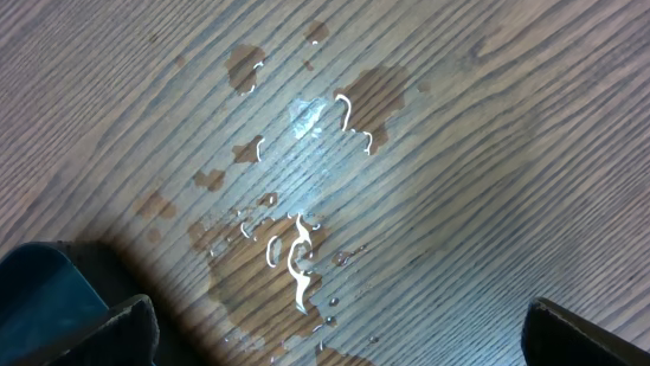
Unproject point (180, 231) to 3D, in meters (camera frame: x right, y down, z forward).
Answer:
(-0.090, 0.030, 0.242)

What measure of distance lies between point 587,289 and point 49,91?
0.352 meters

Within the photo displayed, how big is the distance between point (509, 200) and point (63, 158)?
0.914 ft

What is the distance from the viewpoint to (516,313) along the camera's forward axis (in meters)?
0.217

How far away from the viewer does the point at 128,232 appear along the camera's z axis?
0.247 metres

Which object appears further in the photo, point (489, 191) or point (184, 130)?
point (184, 130)

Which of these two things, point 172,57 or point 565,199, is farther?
point 172,57

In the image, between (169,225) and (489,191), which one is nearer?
(489,191)

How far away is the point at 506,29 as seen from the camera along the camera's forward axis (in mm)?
215

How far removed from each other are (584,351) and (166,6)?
0.878 ft

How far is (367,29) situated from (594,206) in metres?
0.165

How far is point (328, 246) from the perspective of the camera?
0.756 ft

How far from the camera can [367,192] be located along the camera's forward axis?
227 mm

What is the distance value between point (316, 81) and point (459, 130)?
8.9 cm

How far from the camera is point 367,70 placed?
0.740 ft

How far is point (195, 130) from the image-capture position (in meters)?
0.240

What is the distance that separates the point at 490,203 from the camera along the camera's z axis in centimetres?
21.8

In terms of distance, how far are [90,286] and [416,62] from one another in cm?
21.5

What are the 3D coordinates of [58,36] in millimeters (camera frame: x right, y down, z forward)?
(-173, -95, 251)

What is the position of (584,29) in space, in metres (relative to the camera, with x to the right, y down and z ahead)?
(0.147, -0.087, 0.209)

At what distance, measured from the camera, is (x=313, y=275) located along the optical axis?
0.232 m
